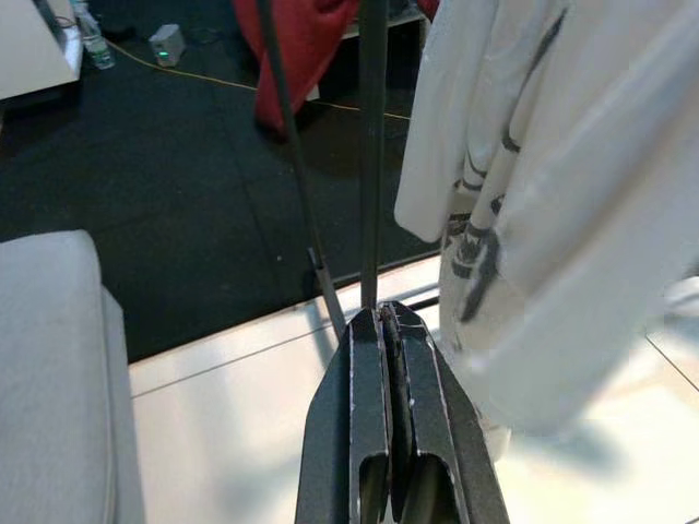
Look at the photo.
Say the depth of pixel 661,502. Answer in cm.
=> 71.5
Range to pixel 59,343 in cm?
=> 60.5
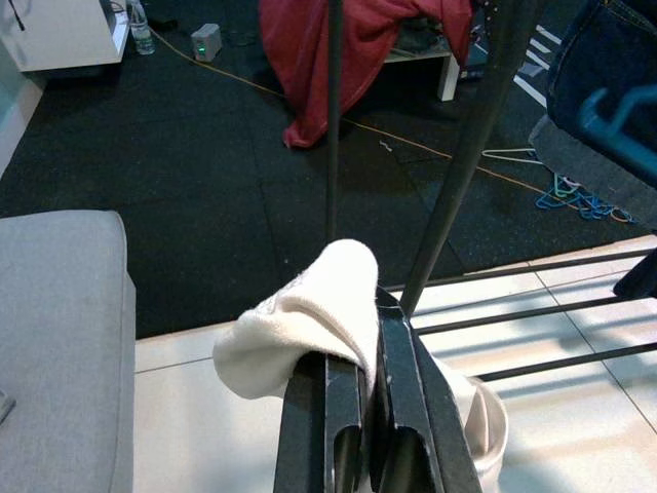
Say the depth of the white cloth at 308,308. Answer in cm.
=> 7.6
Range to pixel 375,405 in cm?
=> 7.3
